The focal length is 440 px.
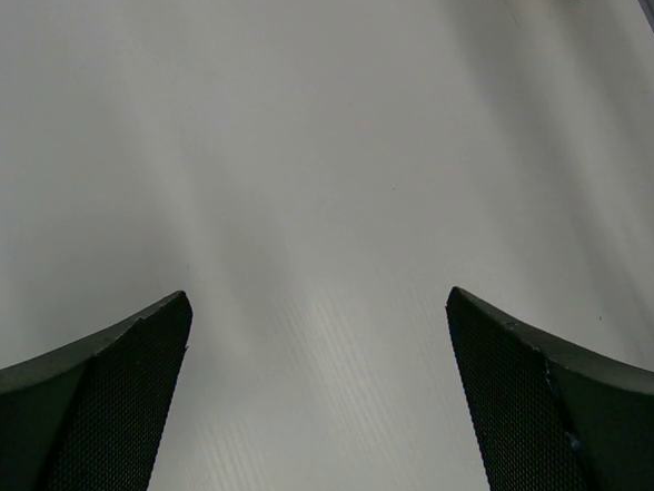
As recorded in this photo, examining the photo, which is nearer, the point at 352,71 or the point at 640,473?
the point at 640,473

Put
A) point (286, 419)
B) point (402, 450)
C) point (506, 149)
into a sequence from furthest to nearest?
point (506, 149), point (402, 450), point (286, 419)

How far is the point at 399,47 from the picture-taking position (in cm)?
37.3

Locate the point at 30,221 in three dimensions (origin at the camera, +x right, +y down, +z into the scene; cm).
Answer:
(-17.2, -1.4, 24.8)

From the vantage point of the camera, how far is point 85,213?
25.9 centimetres

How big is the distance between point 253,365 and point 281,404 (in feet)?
0.103

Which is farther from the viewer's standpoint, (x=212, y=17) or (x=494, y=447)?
(x=212, y=17)

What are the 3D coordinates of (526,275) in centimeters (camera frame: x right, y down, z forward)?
(17.0, 2.6, 37.0)

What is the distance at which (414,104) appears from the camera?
0.365 m

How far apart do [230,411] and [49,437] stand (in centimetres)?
20.5

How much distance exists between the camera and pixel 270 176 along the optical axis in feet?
1.004

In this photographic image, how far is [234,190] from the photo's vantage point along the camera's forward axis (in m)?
0.295

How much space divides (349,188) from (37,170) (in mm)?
202

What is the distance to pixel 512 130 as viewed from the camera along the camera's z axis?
0.400m

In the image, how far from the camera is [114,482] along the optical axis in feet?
0.311

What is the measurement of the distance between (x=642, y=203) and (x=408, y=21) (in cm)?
30.1

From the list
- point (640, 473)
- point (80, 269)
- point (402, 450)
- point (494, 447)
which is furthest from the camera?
point (402, 450)

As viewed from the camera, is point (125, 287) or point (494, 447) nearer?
point (494, 447)

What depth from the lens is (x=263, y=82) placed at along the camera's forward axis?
0.319 m

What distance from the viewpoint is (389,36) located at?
14.62 inches

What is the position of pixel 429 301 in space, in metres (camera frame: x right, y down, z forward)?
(0.078, 0.042, 0.331)

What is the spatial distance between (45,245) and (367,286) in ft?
0.677

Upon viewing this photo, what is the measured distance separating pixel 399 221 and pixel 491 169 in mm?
109
